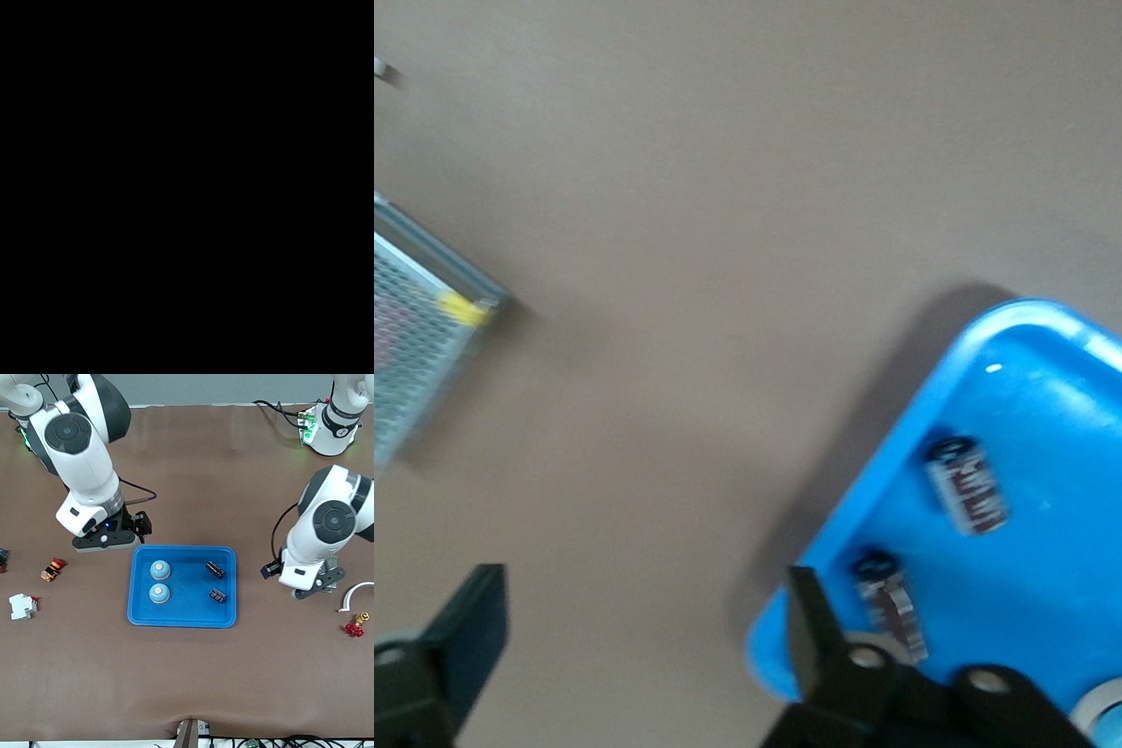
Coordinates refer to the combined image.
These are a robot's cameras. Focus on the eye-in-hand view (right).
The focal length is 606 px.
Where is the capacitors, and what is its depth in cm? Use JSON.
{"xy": [971, 484], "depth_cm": 31.1}
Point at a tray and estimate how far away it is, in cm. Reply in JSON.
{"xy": [1052, 335], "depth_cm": 29.2}
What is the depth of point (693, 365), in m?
0.339
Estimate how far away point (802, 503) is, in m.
0.355
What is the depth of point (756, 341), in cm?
33.3
